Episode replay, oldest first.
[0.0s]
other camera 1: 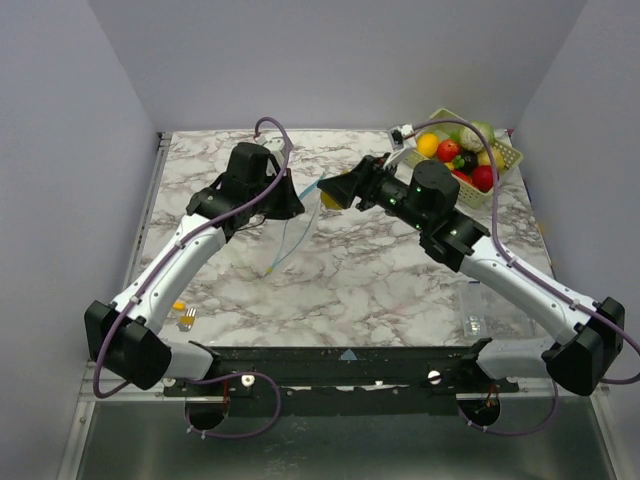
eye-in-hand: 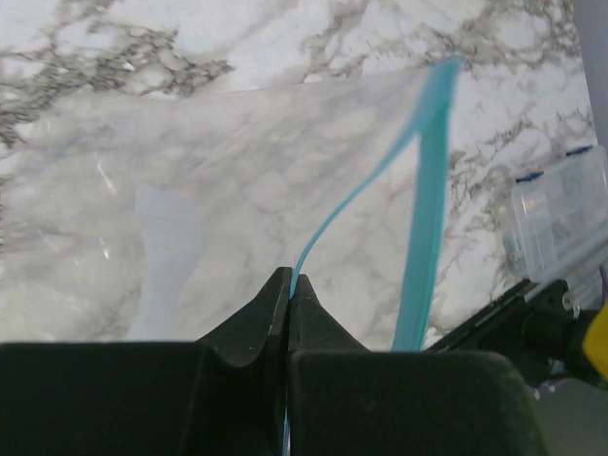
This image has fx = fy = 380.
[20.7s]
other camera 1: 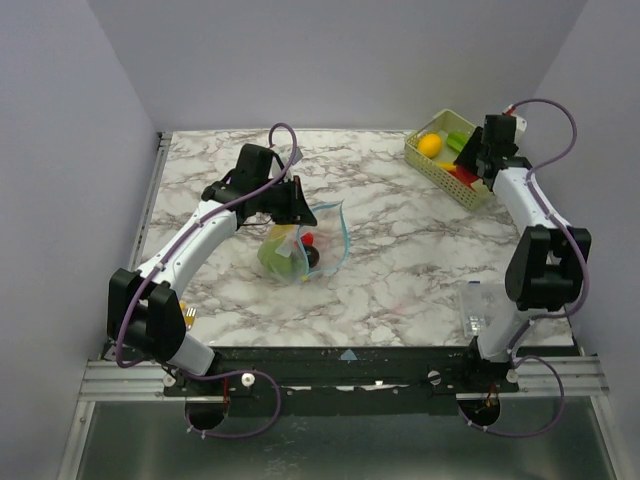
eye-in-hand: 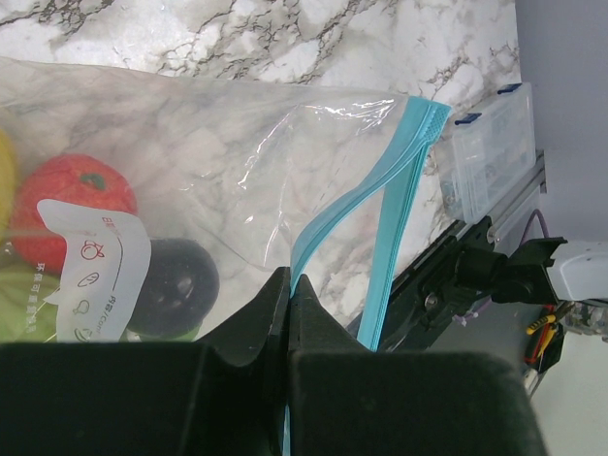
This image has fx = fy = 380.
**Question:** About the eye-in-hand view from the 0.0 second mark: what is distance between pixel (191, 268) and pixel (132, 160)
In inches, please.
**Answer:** The distance separating pixel (191, 268) and pixel (132, 160) is roughly 4.2 inches.

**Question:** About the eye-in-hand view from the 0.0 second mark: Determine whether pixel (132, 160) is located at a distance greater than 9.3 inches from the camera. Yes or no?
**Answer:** Yes

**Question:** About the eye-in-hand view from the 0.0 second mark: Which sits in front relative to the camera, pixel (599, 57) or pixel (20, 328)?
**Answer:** For pixel (599, 57) versus pixel (20, 328), closer to the camera is pixel (20, 328).

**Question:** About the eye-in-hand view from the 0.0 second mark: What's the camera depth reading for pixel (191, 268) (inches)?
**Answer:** In camera coordinates, pixel (191, 268) has a depth of 13.6 inches.

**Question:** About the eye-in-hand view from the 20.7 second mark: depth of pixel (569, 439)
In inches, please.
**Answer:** From the lens, pixel (569, 439) is about 82.3 inches away.

